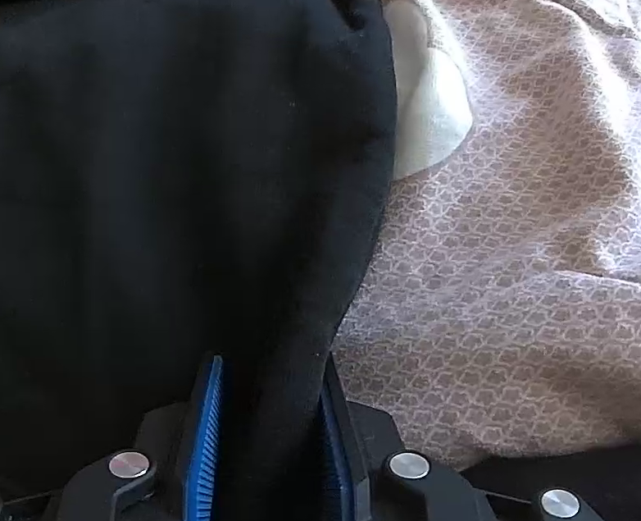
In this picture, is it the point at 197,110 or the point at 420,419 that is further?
the point at 197,110

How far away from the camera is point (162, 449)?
0.076m

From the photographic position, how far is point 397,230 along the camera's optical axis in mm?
136

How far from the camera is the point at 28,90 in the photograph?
16.9cm

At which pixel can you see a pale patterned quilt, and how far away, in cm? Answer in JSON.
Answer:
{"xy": [637, 134], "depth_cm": 13.3}

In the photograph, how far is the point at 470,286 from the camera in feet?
0.409

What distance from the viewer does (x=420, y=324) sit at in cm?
12.3

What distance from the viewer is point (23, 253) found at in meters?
0.142

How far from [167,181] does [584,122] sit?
0.130m

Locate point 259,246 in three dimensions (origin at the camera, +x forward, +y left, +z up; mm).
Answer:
(133, 16, 4)

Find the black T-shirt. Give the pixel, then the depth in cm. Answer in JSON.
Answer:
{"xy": [71, 198], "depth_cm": 14.6}

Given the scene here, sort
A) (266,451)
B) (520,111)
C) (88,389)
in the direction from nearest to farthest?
(266,451)
(88,389)
(520,111)

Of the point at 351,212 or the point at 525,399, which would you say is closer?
the point at 525,399

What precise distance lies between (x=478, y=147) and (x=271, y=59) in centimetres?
7.3

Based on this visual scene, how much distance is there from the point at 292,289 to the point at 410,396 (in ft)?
0.126

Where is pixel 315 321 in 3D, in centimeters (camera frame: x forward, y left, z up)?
(11.4, 0.1, -1.4)

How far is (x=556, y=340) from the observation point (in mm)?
111

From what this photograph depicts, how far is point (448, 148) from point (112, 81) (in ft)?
0.393

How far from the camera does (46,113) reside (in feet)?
0.533
